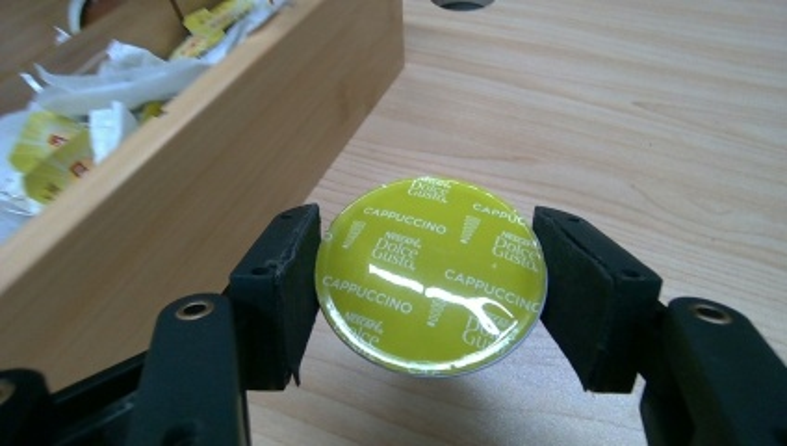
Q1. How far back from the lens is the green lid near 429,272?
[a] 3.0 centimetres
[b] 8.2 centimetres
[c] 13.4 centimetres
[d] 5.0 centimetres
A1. b

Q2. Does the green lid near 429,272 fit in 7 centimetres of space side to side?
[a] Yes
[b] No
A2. a

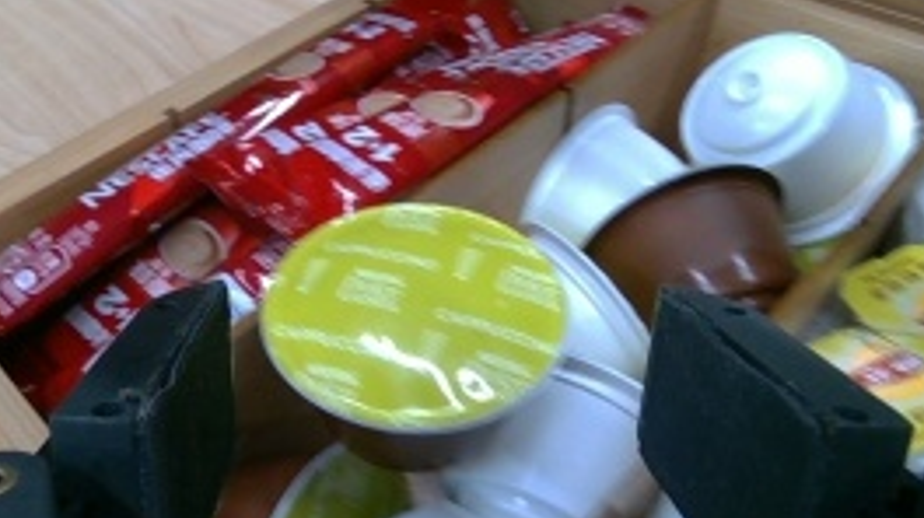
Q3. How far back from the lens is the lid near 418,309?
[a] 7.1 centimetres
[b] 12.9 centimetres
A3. b

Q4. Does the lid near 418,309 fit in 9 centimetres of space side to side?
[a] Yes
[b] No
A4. a

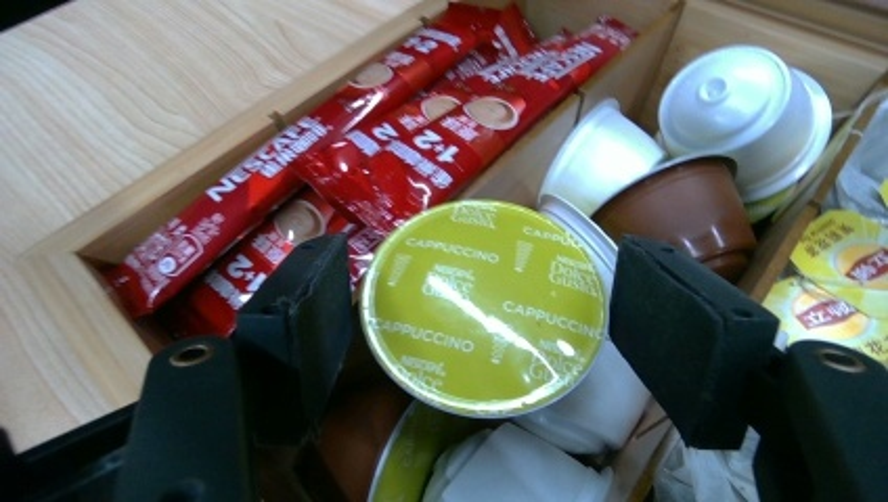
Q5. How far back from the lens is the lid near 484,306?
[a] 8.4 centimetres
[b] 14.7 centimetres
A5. a

